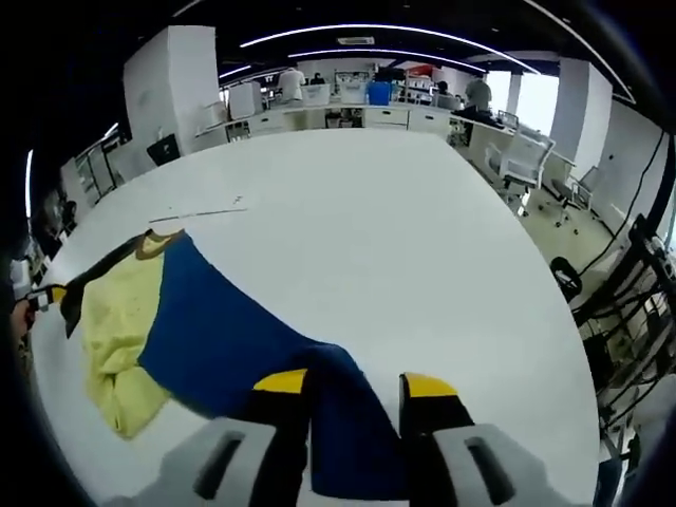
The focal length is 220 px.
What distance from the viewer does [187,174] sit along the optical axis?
532 millimetres

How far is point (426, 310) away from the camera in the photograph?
0.623 feet

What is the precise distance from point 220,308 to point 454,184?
0.430 meters

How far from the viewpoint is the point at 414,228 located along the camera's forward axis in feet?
0.895

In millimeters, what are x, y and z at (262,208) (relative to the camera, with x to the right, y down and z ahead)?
(-139, -96, 322)

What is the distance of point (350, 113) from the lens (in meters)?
3.949

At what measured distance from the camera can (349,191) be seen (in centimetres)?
34.5

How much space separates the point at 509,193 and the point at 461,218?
2379 millimetres

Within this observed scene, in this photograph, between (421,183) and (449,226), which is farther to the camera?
(421,183)

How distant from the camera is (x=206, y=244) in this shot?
0.267 m

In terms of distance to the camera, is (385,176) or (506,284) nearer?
(506,284)

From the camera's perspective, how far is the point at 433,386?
8.5cm

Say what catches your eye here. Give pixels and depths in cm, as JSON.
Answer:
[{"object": "blue box", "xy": [378, 93], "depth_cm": 165.5}, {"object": "blue sleeve", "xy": [238, 338], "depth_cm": 17.0}]

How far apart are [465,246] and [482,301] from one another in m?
0.083

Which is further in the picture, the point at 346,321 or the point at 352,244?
the point at 352,244

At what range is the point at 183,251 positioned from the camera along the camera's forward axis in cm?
25.1

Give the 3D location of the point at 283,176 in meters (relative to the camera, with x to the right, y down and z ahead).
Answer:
(-0.135, -0.188, 0.408)

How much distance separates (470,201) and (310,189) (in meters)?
0.277
